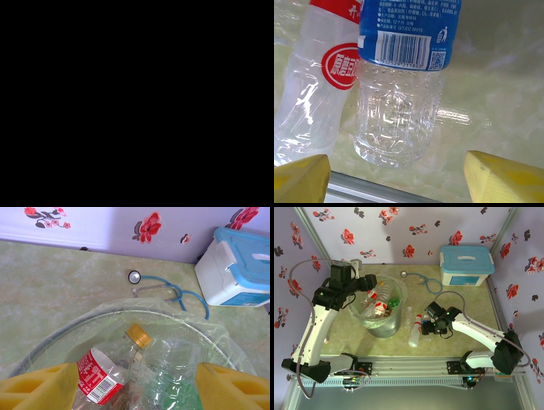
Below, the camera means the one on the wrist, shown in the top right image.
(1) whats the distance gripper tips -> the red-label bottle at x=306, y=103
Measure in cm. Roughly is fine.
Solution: 9
